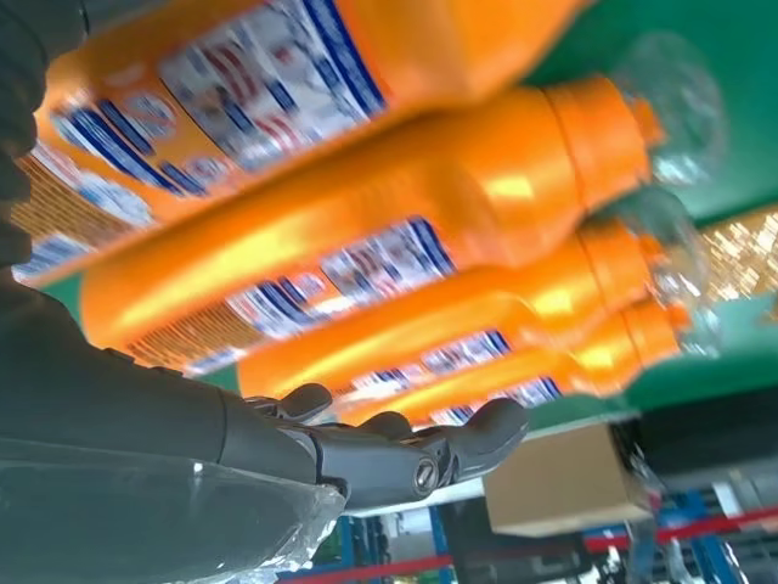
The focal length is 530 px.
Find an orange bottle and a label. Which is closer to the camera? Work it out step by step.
Orange bottle: at (550, 370), depth ≈ 40.7 cm
Label: at (266, 85), depth ≈ 15.9 cm
Depths: 15.9 < 40.7
Closer to the camera: label
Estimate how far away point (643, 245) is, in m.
0.319
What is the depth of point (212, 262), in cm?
24.4
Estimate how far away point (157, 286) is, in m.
0.250
